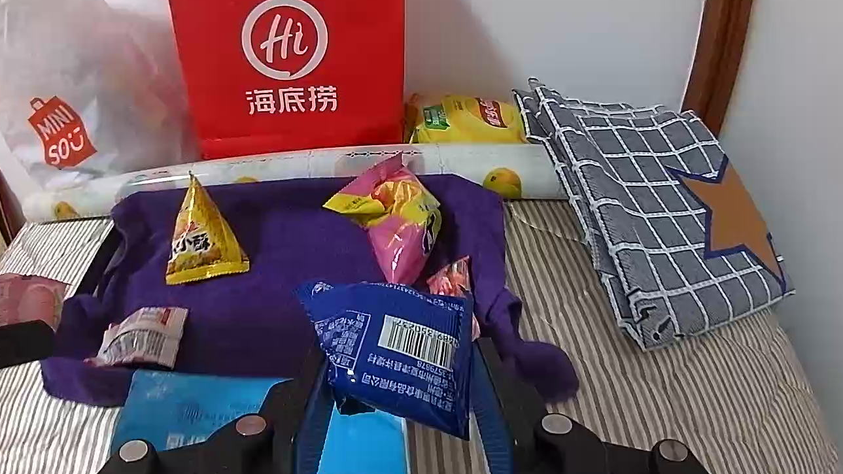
Suppose the purple towel at pixel column 246, row 321 moved straight down the image without any sideways drift. Would it end up in the left half of the frame? Answer: Yes
Suppose the purple towel at pixel column 246, row 321 gets flicked horizontally so it leaves the picture as soon as possible. Does it go left or right? Answer: Left
